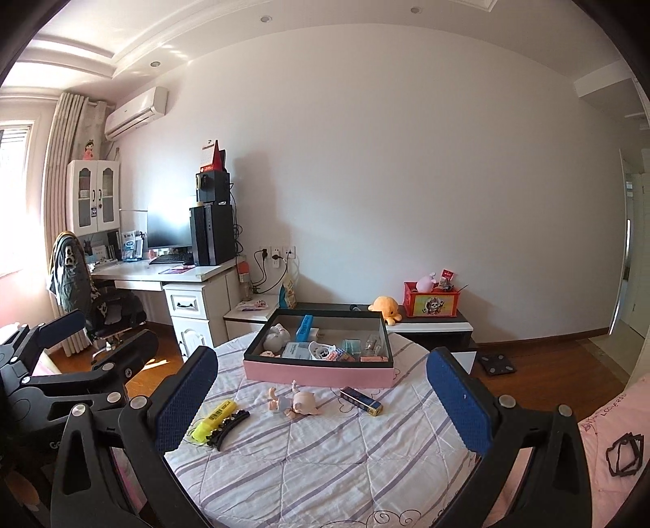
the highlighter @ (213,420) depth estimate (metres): 0.322
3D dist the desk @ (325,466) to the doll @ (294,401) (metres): 0.125
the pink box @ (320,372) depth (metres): 0.430
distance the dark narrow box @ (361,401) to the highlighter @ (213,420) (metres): 0.243
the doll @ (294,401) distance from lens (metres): 0.365
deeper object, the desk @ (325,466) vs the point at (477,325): point at (477,325)
